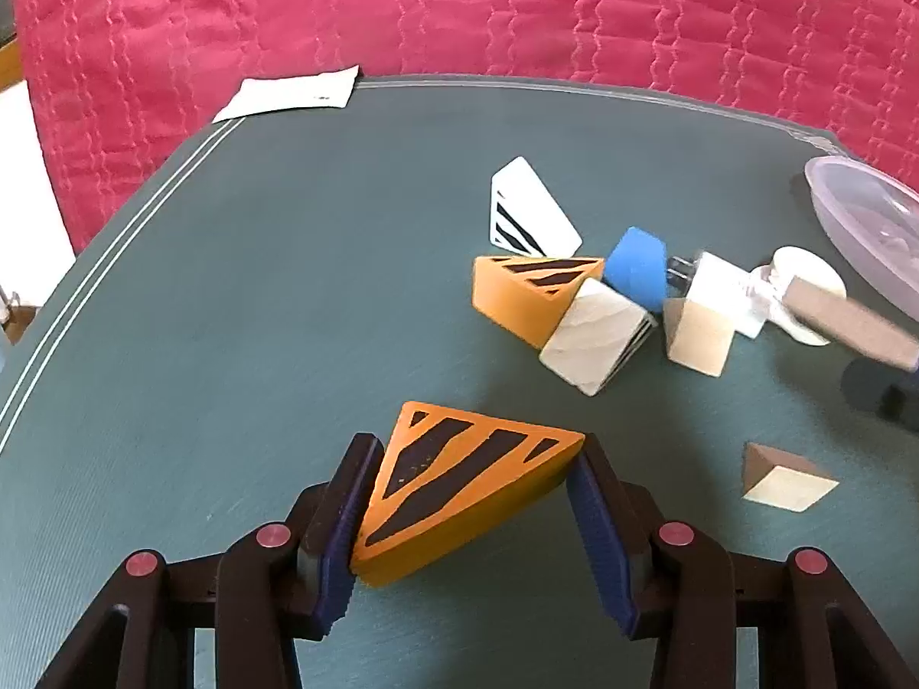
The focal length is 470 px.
object width the pale wooden block @ (601, 330) ... 3.2 centimeters.
